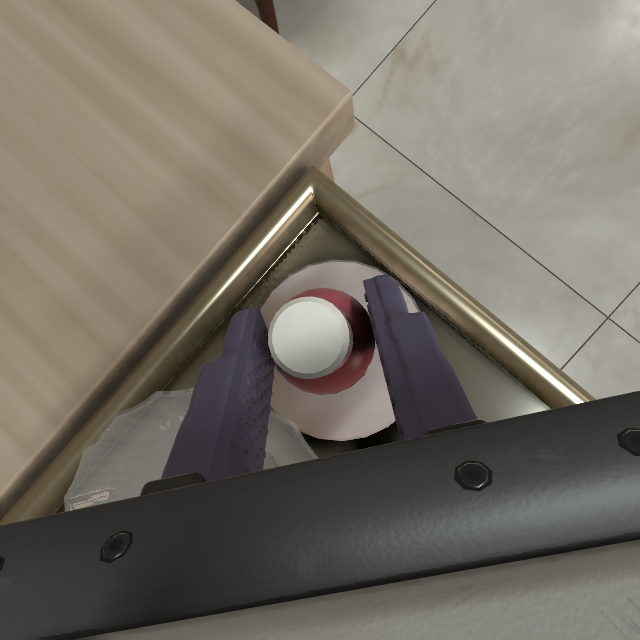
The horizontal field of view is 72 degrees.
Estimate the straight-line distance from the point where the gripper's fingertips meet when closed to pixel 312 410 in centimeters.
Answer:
7.3

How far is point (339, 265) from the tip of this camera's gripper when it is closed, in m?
0.067

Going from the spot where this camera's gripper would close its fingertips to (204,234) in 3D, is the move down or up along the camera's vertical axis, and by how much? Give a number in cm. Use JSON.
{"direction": "up", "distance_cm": 3.8}

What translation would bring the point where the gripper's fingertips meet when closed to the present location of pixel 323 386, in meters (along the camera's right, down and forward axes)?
(0.002, 0.022, -0.011)

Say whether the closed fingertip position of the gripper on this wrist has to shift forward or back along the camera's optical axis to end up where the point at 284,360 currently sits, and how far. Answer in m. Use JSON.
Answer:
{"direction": "back", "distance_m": 0.036}

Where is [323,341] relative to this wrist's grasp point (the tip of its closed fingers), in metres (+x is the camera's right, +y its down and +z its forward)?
(0.002, 0.007, -0.037)

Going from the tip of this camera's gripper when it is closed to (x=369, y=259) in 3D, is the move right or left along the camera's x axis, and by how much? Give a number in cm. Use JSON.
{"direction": "right", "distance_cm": 2.5}

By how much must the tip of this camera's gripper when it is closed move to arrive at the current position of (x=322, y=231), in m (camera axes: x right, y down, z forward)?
(0.002, -0.044, 0.068)

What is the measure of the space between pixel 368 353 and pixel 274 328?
1.51 inches

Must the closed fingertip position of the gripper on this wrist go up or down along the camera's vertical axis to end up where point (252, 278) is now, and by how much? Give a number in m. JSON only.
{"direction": "up", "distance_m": 0.020}

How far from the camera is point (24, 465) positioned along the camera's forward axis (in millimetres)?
204

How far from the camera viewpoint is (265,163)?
0.657ft

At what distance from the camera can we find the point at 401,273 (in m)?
0.200

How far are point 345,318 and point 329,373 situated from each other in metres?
0.017

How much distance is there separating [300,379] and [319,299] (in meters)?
0.035

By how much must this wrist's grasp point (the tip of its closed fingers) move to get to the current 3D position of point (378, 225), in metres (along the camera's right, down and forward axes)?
(0.027, -0.042, 0.046)

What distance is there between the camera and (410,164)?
960 mm

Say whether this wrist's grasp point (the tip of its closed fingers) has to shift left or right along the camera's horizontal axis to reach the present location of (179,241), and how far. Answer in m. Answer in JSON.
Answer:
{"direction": "left", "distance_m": 0.064}

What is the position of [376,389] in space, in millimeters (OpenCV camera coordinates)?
(27, 33, 207)

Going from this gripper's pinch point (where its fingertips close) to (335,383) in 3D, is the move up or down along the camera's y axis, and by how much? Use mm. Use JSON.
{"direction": "down", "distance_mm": 21}
